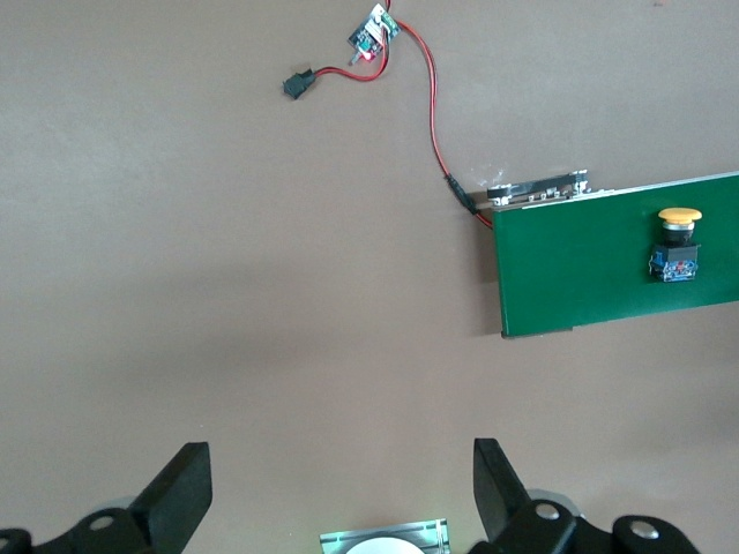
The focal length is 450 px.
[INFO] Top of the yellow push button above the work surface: 8 centimeters
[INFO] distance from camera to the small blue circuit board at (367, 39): 50 centimeters
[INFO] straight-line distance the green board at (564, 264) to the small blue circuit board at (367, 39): 34 centimeters
